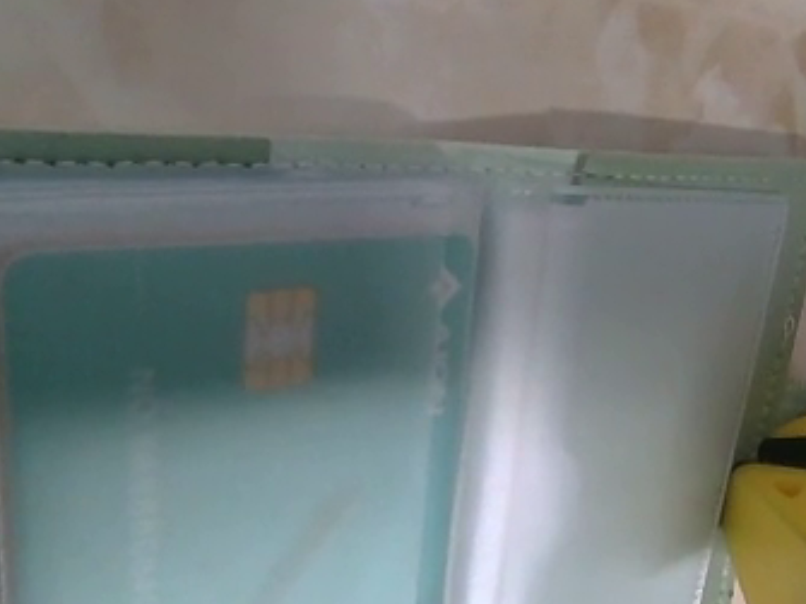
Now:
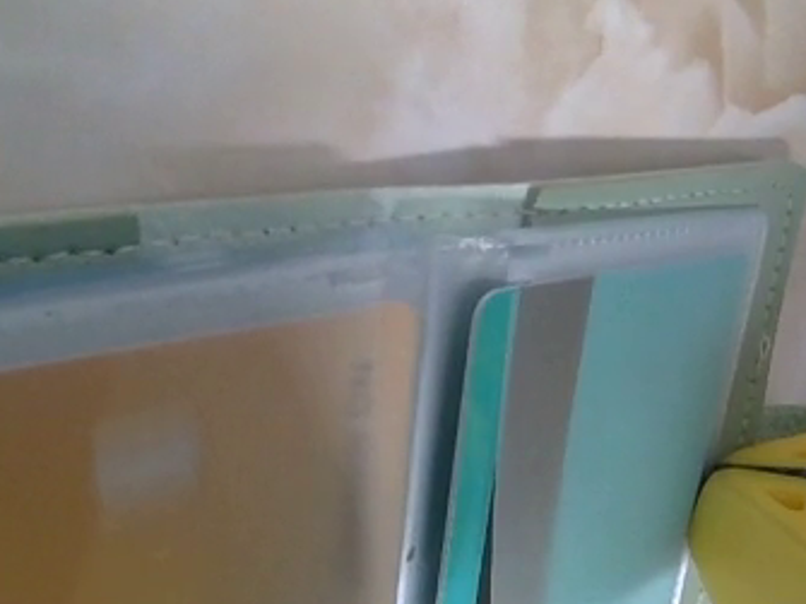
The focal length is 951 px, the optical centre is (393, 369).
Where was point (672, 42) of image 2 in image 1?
[755, 110]
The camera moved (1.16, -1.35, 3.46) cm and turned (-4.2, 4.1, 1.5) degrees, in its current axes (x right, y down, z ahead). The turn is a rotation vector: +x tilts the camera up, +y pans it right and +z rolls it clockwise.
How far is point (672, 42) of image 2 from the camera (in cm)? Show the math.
Match in image 1: (755, 110)
Lens distortion: small
Corrected for the turn = (755, 110) rotated by (4.2, -4.1, -1.5) degrees = (679, 32)
Parallax in y = 32 - 42 = -10 px
Pixels from centre = 32 - 369 = -337 px
Depth = (focal length × move down - pixels from centre × move ahead) / parallax = (951 × (-1.35) - (-337) × 3.46) / (-10) = (-1283.85 - (-1166.02)) / (-10) = -117.83 / (-10) = 11.8 cm
